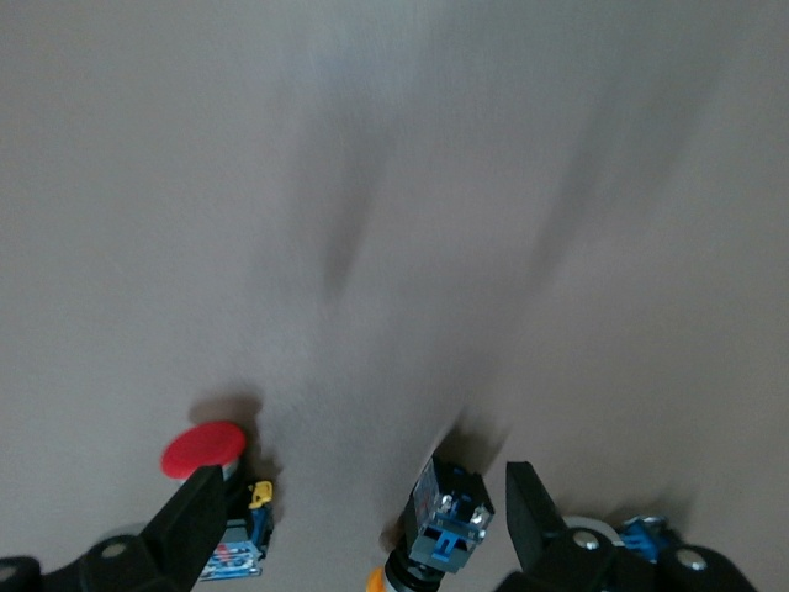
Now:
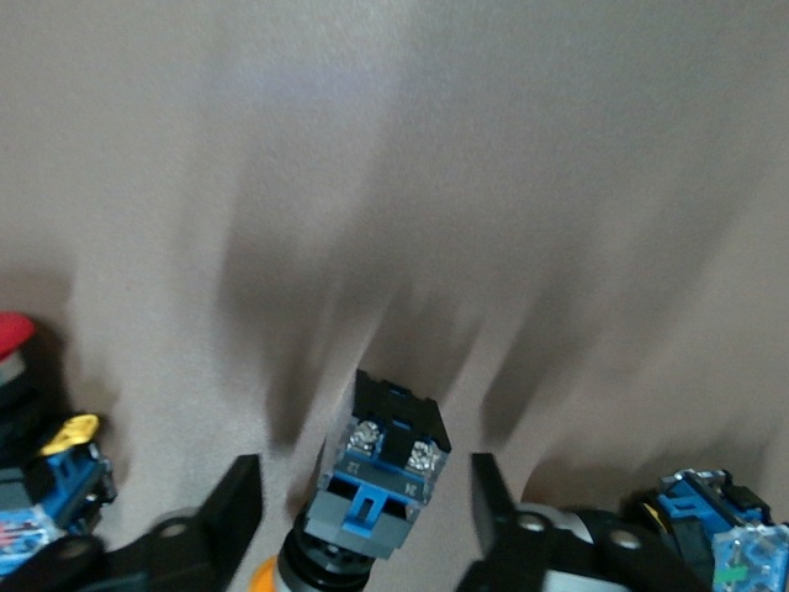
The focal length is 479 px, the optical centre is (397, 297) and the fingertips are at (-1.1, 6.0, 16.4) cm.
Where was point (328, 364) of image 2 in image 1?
[414, 454]
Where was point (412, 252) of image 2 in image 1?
[467, 388]
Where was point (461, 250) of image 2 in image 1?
[499, 389]
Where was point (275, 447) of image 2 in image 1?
[377, 501]
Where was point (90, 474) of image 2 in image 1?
[264, 516]
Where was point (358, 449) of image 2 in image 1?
[442, 512]
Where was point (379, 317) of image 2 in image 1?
[446, 428]
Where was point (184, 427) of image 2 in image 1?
[322, 488]
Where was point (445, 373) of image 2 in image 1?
[487, 456]
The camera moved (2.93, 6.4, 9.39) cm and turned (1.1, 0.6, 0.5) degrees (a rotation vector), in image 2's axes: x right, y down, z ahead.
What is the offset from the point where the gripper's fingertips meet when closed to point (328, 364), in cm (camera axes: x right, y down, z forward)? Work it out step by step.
Same point in image 1: (414, 454)
Lens distortion: small
Without the rotation = (414, 454) rotated by (-1.1, -0.6, -0.5) degrees = (410, 464)
Shift in y = 464 - 364 = 100 px
Pixels from centre = 464 - 297 = 167 px
Depth = (focal length * move down - pixels from centre * move ahead) / shift = (479 * 6.4 - 167 * 9.39) / 100 = (3065.6 - 1568.13) / 100 = 1497.47 / 100 = 15.0 cm
Right of the camera = (x - centre x) * depth / focal length = (328 - 397) * 15.0 / 479 = -2.2 cm
Down from the camera = (y - centre y) * depth / focal length = (364 - 297) * 15.0 / 479 = 2.1 cm
Offset = (right, down, depth) - fingertips = (-2.2, 2.1, 15.0) - (-1.1, 6.0, 16.4) = (-1.1, -3.9, -1.4) cm
Between the fingers? no
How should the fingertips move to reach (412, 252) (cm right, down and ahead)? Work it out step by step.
Same point in image 1: (467, 388)
Lens distortion: small
Without the rotation = (467, 388) rotated by (-1.1, -0.6, -0.5) degrees = (463, 397)
Shift in y = 397 - 252 = 145 px
Pixels from centre = 397 - 297 = 100 px
Depth = (focal length * move down - pixels from centre * move ahead) / shift = (479 * 6.4 - 100 * 9.39) / 145 = (3065.6 - 939) / 145 = 2126.6 / 145 = 14.7 cm
Right of the camera = (x - centre x) * depth / focal length = (412 - 397) * 14.7 / 479 = 0.5 cm
Down from the camera = (y - centre y) * depth / focal length = (252 - 297) * 14.7 / 479 = -1.4 cm
Offset = (right, down, depth) - fingertips = (0.5, -1.4, 14.7) - (-1.1, 6.0, 16.4) = (1.6, -7.4, -1.7) cm
Between the fingers? no
